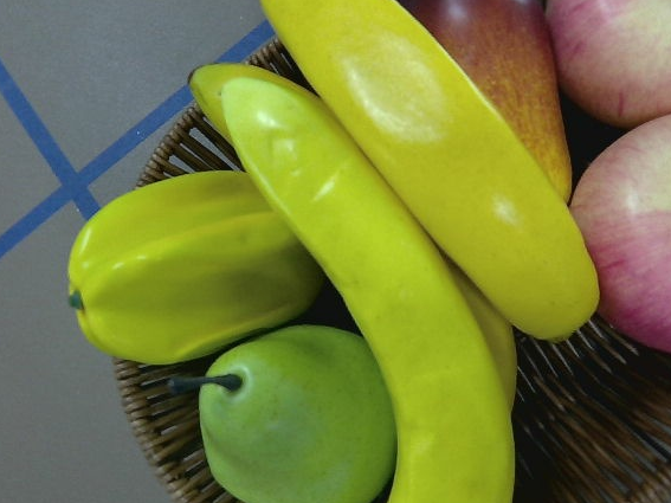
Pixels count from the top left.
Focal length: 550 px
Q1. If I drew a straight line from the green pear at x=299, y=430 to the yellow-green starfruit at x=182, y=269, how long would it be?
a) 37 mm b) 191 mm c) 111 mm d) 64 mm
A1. d) 64 mm

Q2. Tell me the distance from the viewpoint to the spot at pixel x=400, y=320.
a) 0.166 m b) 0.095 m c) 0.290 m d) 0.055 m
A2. a) 0.166 m

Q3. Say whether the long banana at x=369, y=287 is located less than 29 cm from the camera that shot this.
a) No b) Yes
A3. b) Yes

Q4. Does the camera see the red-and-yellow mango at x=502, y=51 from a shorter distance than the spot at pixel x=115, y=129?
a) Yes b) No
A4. a) Yes

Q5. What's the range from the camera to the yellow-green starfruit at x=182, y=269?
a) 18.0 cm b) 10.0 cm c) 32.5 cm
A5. a) 18.0 cm

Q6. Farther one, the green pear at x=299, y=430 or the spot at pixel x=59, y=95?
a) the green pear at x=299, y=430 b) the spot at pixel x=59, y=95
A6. b) the spot at pixel x=59, y=95

